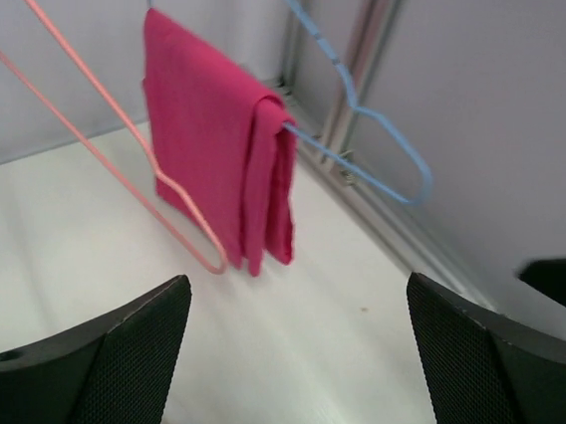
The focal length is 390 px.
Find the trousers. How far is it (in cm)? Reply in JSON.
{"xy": [219, 144], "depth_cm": 40.2}
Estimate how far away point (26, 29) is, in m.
0.513
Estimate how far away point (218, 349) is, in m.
0.514
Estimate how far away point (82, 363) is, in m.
0.077
